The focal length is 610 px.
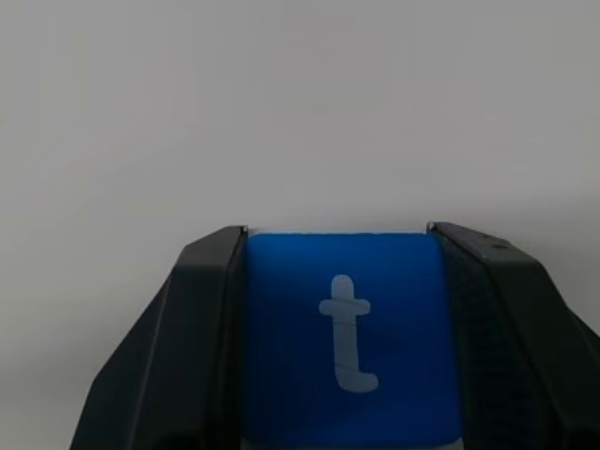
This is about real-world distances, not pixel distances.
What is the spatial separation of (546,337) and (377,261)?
0.031 metres

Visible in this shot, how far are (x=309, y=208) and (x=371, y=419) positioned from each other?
0.039 metres

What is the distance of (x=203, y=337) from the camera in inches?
2.64

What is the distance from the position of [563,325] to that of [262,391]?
0.133 feet

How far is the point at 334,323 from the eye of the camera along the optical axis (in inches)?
3.55

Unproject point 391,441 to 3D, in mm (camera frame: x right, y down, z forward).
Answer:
(12, 30, 86)

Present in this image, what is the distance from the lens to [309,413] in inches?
3.40

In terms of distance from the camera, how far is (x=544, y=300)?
7.2cm

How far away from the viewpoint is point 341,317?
0.090 metres

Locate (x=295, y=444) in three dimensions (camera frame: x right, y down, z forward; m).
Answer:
(-0.001, 0.030, 0.086)

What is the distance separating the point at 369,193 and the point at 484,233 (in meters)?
0.022

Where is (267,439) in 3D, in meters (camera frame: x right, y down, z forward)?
(-0.005, 0.029, 0.085)

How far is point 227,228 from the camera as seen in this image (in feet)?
0.324

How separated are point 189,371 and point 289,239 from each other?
37 millimetres

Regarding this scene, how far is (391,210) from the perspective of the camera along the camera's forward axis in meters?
0.111

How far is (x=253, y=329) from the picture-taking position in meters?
0.089

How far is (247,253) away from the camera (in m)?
0.095
